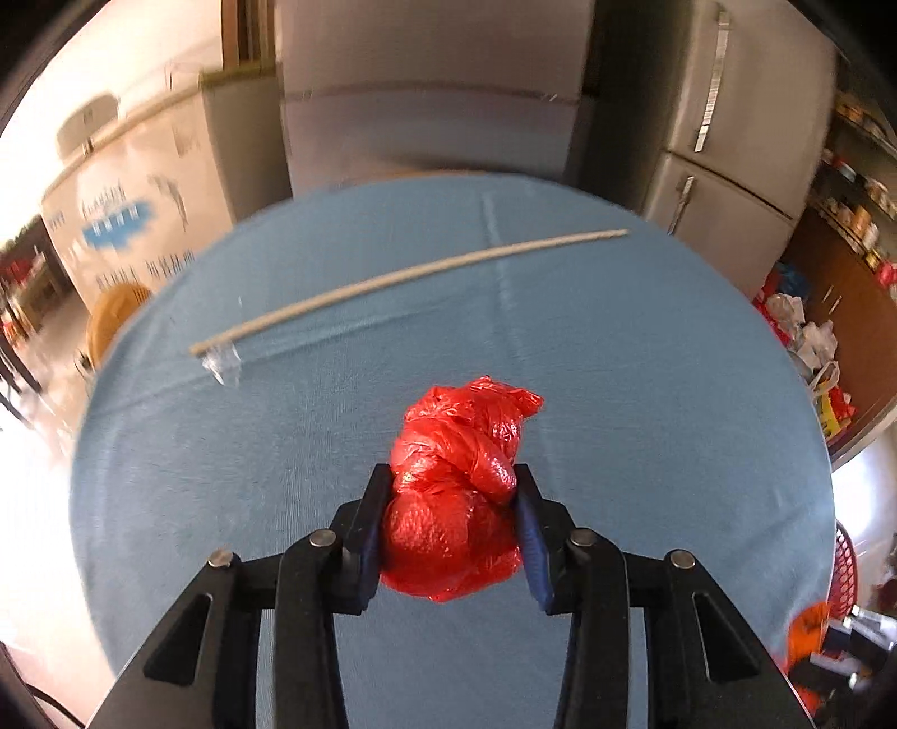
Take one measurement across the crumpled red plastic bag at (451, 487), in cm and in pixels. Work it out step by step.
Actual size ≈ 3.7 cm
Opposite edges: (393, 480), (513, 496)
Size in pixels = √((513 − 393)² + (496 − 480)²) = 121 px
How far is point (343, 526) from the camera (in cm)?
8.3
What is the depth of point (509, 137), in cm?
51.8
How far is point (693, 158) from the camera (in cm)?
48.1
